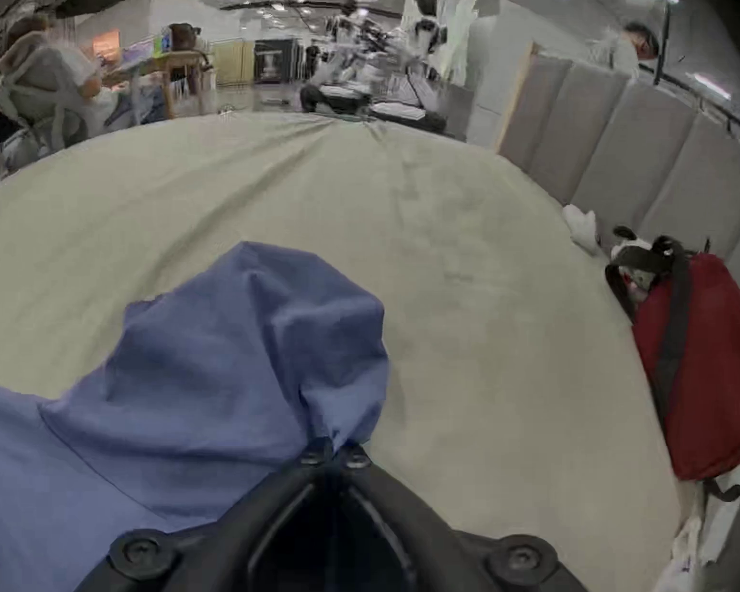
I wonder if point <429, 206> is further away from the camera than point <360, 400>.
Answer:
yes
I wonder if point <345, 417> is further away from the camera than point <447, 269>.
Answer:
no
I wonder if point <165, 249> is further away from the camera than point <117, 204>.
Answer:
no
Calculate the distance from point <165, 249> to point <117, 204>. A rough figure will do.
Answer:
0.14 m
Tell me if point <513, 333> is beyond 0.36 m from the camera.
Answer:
no
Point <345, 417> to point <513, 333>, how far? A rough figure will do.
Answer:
0.16 m
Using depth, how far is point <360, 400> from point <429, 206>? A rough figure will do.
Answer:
0.25 m
